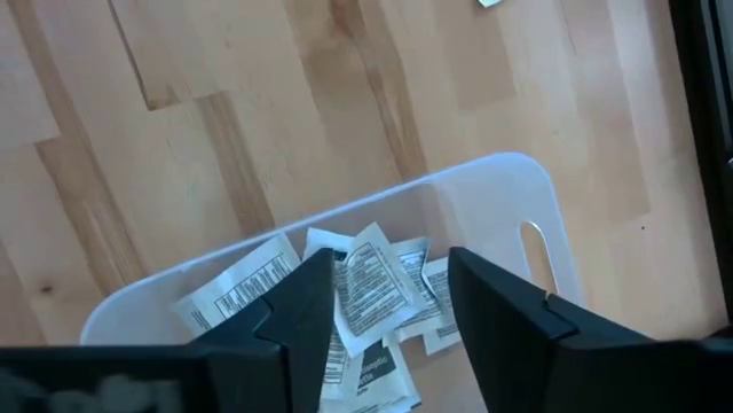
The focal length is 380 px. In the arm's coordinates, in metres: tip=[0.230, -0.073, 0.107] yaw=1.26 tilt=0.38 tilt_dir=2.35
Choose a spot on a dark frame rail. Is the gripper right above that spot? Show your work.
Dark frame rail: at (699, 138)
Where the gripper would land: (346, 229)
Gap right in the picture ≈ 0.271 m
Gap up in the picture ≈ 0.066 m
Picture right, in the arm's axes = (cos(yaw), sin(yaw)) = (cos(1.26), sin(1.26)) = (0.306, 0.952)
Picture up, in the arm's axes = (-sin(yaw), cos(yaw)) = (-0.952, 0.306)
Move = gap right · picture right + gap up · picture up = 0.271 · (0.306, 0.952) + 0.066 · (-0.952, 0.306) = (0.020, 0.278) m
Goal = tip + move = (0.230, -0.073) + (0.020, 0.278) = (0.250, 0.205) m
Distance to move = √(0.020² + 0.278²) = 0.279 m
Lined up (within 0.02 m)? 0.279 ≥ 0.02, so no
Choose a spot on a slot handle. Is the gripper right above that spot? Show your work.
Slot handle: at (535, 255)
Where the gripper would land: (346, 229)
Gap right in the picture ≈ 0.132 m
Gap up in the picture ≈ -0.019 m
Picture right, in the arm's axes = (cos(yaw), sin(yaw)) = (cos(1.26), sin(1.26)) = (0.306, 0.952)
Picture up, in the arm's axes = (-sin(yaw), cos(yaw)) = (-0.952, 0.306)
Move = gap right · picture right + gap up · picture up = 0.132 · (0.306, 0.952) + (-0.019) · (-0.952, 0.306) = (0.058, 0.120) m
Goal = tip + move = (0.230, -0.073) + (0.058, 0.120) = (0.288, 0.047) m
Distance to move = √(0.058² + 0.120²) = 0.133 m
Lined up (within 0.02 m)? 0.133 ≥ 0.02, so no
